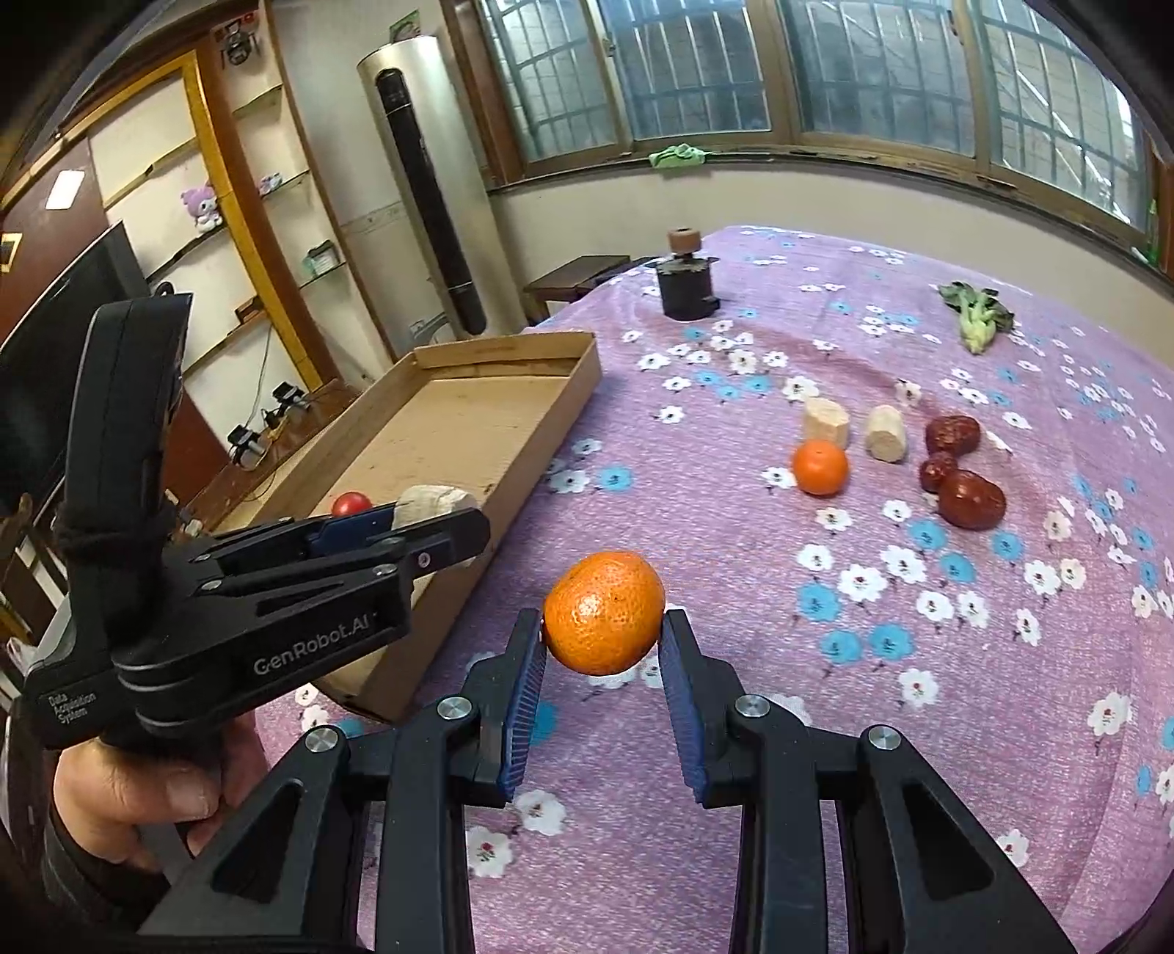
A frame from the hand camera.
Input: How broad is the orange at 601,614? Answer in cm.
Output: 3 centimetres
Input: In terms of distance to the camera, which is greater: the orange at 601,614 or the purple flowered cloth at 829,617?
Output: The purple flowered cloth
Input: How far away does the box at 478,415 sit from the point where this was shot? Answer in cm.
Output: 35 centimetres
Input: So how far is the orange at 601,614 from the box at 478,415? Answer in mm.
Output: 282 millimetres
